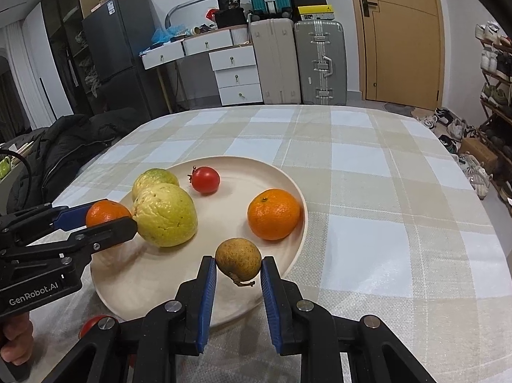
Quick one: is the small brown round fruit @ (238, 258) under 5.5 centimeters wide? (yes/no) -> Yes.
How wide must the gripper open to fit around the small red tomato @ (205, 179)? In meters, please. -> 0.034 meters.
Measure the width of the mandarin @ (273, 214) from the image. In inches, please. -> 1.8 inches.
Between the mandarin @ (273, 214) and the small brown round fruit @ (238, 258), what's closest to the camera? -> The small brown round fruit.
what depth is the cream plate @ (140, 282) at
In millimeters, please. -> 177 millimeters.
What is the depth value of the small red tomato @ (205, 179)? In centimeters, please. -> 23.5 centimeters.
